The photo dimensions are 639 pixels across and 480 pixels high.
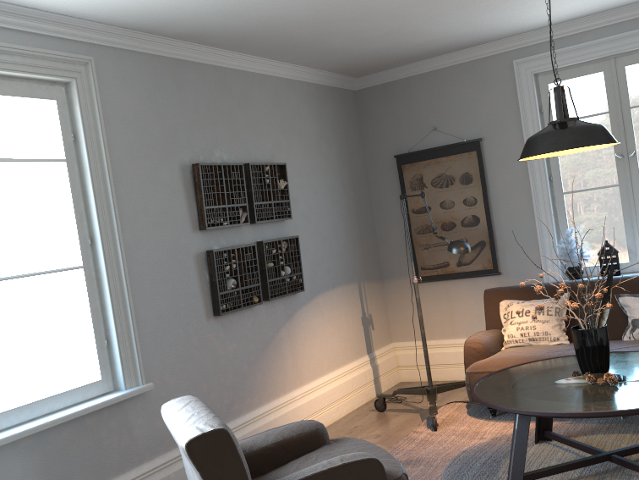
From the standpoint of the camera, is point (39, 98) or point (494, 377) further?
point (494, 377)

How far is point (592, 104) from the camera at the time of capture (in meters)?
5.82

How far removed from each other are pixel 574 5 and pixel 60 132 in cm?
358

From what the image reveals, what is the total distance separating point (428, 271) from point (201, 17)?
3.20m

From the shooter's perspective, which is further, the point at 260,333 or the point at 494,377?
the point at 260,333

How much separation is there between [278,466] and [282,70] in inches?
127

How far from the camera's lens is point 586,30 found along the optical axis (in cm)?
575

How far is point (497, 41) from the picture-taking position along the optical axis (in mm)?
6030

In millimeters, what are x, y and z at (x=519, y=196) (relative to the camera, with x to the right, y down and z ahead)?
(1621, -349, 6115)

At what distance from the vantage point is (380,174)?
6715mm

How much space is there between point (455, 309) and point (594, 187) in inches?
59.9

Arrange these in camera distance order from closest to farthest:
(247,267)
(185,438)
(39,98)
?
(185,438)
(39,98)
(247,267)

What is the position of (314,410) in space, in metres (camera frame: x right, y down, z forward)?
(-0.04, 1.24, 5.46)

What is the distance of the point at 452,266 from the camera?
6.42 meters

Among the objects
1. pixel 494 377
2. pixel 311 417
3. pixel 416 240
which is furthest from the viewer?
pixel 416 240

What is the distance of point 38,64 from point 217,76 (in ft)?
4.92

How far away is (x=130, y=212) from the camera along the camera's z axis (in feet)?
13.7

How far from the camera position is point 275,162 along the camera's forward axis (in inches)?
211

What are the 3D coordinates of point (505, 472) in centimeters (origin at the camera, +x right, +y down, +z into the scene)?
(100, 125, 402)

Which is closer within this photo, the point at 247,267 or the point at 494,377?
the point at 494,377

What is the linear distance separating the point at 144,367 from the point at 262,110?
2181 mm

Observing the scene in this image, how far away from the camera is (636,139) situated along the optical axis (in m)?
5.69

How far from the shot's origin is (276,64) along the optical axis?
558 centimetres
